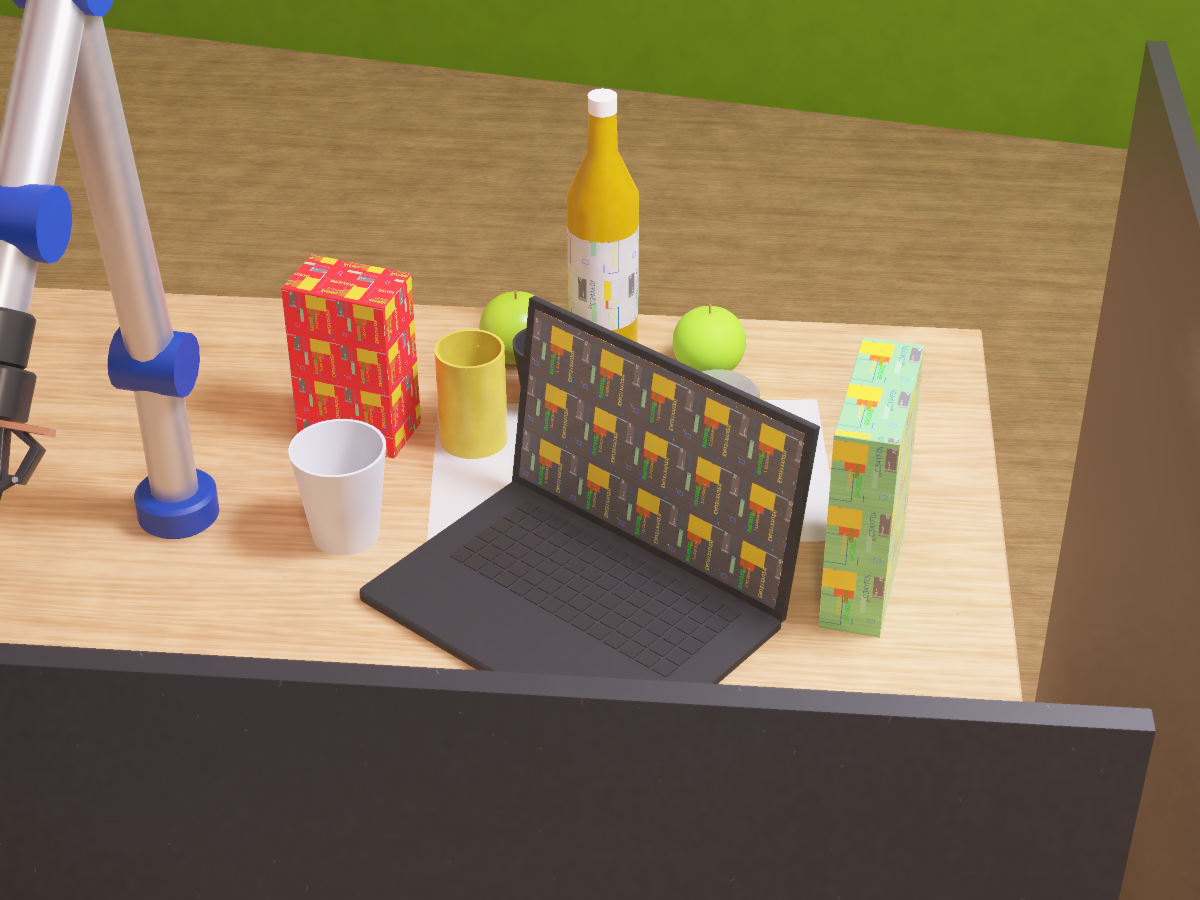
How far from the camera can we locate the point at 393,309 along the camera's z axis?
201.3 centimetres

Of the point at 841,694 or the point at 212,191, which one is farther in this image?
the point at 212,191

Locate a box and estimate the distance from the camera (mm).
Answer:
(870, 485), 1776 mm

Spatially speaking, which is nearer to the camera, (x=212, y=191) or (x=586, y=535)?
(x=586, y=535)

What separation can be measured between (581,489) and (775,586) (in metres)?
0.231

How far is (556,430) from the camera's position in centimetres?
198.2

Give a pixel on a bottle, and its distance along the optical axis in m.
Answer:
(603,227), 2.135 m

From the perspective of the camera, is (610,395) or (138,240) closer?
(138,240)

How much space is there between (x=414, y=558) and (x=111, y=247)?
1.335 ft

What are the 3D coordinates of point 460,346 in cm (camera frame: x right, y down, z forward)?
(-14.2, -10.5, 209.0)

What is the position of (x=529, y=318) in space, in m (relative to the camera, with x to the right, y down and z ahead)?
(-0.067, -0.125, 1.957)

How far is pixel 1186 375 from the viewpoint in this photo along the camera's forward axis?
71.01 inches

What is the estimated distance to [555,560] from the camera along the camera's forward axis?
1.945 metres

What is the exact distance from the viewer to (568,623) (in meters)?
1.874

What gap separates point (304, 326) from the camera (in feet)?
6.673

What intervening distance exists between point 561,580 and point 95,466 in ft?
1.693

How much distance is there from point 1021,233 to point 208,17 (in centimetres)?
197.3

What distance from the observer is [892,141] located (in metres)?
4.418

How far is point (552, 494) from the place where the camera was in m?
2.016
